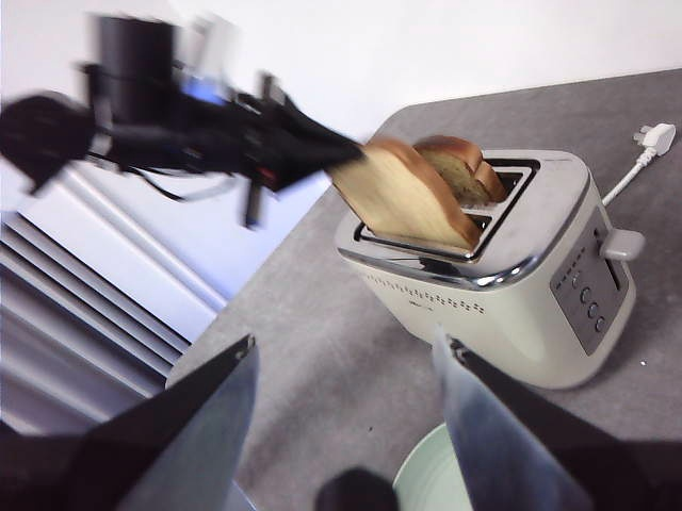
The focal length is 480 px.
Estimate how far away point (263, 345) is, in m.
0.797
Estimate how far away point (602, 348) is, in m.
0.434
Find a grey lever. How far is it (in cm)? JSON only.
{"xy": [621, 245], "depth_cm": 38.3}
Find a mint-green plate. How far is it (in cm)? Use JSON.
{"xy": [429, 483], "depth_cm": 47.7}
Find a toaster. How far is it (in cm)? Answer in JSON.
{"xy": [538, 298], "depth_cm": 37.2}
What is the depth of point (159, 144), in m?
0.357
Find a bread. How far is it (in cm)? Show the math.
Position in the image: (472, 180)
Endpoints: (436, 135), (491, 200)
Apparent size = sqrt((491 - 436)^2 + (200 - 135)^2) = 85 px
Actual size ≈ 8.2 cm
Depth = focal length * actual size / apparent size = 480 * 8.2 / 85 = 46.3 cm
